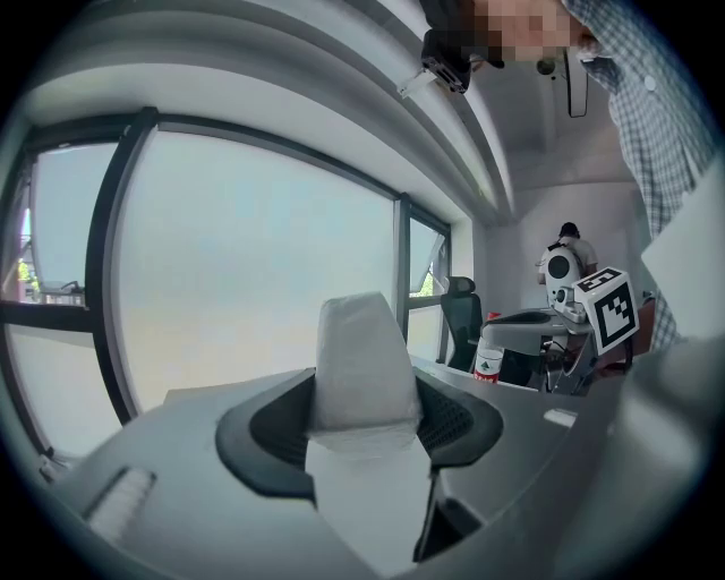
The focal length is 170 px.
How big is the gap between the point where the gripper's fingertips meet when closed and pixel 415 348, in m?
1.677

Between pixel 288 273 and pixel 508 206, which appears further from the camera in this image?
pixel 508 206

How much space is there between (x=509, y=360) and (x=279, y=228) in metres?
1.854

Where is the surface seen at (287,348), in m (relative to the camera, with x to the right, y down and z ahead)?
(-0.401, 0.323, 0.823)

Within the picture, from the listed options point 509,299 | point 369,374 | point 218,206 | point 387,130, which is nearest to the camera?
point 369,374

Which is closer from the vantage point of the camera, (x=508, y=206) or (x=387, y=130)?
(x=387, y=130)

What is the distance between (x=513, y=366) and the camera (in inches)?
38.60

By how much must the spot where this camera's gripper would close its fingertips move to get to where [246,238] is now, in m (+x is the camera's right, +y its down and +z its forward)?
(-0.543, -0.274, 0.565)

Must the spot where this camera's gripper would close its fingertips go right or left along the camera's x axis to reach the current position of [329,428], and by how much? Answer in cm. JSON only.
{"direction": "left", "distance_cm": 2.7}

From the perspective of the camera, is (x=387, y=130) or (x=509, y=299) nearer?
(x=387, y=130)

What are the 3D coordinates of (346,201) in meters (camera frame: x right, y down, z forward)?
(-0.116, -0.560, 1.042)

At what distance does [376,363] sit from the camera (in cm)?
9.8

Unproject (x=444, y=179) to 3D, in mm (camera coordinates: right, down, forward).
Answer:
(692, -922, 1246)

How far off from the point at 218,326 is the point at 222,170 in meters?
0.712

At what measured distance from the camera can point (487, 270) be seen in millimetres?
2372

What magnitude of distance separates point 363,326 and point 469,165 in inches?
63.66

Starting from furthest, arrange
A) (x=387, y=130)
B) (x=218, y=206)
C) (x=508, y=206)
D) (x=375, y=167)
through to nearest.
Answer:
(x=508, y=206) > (x=375, y=167) > (x=387, y=130) > (x=218, y=206)

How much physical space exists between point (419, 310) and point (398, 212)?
947mm

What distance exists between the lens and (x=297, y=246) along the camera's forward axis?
847 mm

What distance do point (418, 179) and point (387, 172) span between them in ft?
0.753

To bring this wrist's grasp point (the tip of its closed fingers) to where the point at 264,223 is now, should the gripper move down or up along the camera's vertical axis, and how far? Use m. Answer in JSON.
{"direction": "up", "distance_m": 0.357}

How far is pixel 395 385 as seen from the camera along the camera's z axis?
0.092 meters

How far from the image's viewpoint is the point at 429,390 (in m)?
0.082

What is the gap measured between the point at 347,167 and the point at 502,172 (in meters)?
1.305

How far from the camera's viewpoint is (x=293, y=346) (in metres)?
0.847

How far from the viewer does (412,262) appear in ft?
5.617

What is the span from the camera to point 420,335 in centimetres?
167.5
